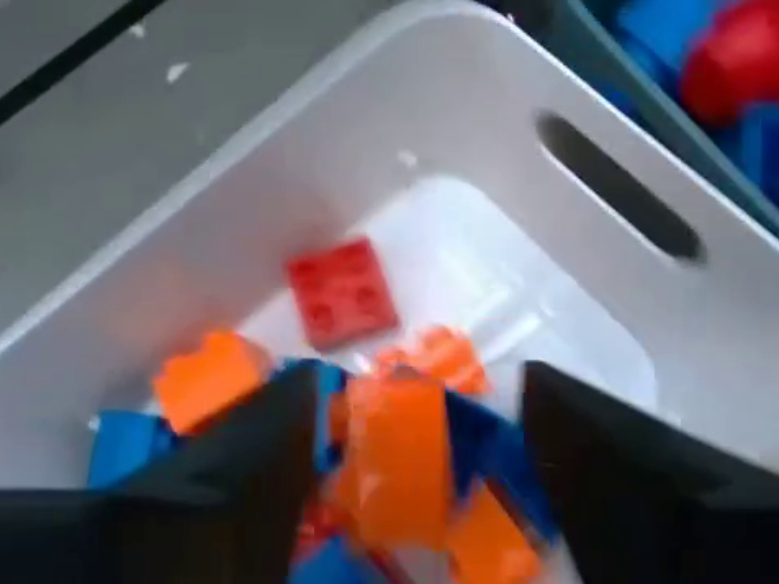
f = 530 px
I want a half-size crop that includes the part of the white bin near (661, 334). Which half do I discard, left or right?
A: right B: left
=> B
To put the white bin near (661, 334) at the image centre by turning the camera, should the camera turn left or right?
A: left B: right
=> B
